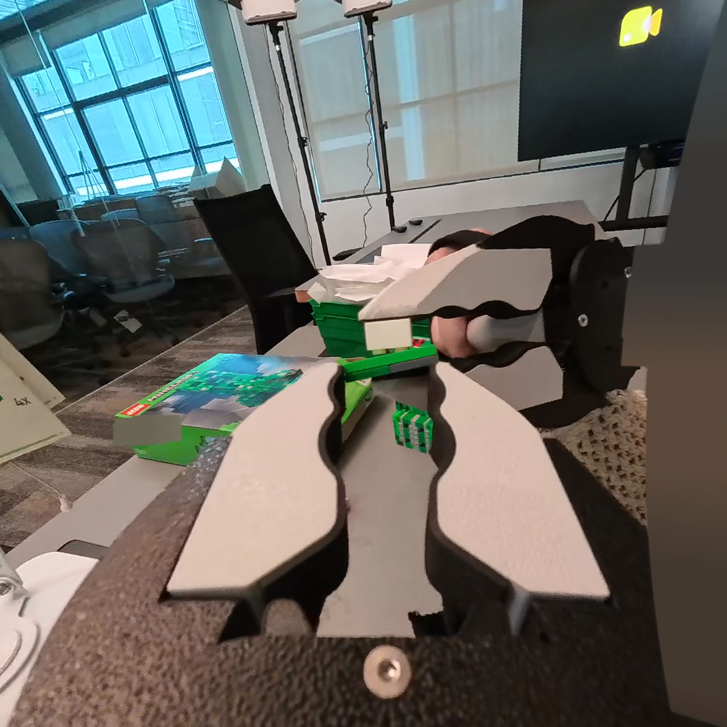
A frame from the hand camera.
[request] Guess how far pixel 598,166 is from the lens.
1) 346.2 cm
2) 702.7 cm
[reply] 1)
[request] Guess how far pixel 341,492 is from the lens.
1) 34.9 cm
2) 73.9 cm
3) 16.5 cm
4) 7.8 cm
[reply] 4)
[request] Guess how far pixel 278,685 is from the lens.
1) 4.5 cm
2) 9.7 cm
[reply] 1)
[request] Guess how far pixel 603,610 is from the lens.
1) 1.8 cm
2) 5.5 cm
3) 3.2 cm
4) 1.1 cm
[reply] 2)
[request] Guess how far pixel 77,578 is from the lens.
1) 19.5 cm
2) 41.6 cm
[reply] 2)
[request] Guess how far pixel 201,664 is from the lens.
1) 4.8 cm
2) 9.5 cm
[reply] 1)
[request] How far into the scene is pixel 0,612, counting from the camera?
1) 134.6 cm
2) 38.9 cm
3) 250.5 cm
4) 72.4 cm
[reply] 2)
